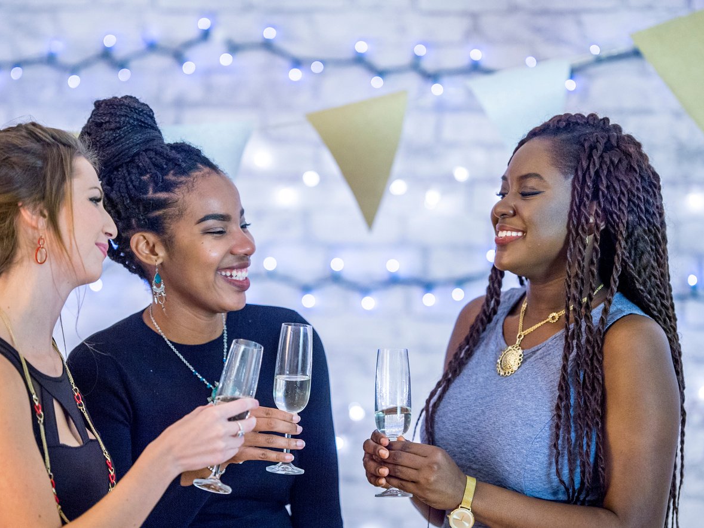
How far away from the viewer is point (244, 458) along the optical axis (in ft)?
5.20

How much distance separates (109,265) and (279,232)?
2.28 ft

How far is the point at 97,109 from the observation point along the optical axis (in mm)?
2055

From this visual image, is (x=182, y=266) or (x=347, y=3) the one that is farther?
(x=347, y=3)

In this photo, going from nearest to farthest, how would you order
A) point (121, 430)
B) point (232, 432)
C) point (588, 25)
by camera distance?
point (232, 432) → point (121, 430) → point (588, 25)

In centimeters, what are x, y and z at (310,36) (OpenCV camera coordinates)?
(-16, -89, 303)

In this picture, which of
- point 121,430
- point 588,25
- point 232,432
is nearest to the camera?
point 232,432

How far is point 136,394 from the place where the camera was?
71.7 inches

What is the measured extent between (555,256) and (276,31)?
175 cm

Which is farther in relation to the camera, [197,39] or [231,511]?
[197,39]

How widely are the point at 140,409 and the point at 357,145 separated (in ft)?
4.13

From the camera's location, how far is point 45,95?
311 cm

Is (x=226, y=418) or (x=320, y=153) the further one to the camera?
(x=320, y=153)

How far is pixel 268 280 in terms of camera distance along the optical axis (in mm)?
3013

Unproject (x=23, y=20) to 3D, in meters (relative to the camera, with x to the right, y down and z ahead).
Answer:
(-1.33, -0.98, 3.13)

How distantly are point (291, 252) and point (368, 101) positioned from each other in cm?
68

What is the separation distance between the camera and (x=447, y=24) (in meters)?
2.98

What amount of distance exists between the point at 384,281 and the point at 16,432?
189 centimetres

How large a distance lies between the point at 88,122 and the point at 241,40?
1142 millimetres

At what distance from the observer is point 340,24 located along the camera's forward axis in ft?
9.89

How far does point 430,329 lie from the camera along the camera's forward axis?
296 cm

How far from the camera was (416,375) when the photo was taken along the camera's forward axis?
115 inches

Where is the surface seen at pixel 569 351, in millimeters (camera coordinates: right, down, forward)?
(467, 189, 1640)
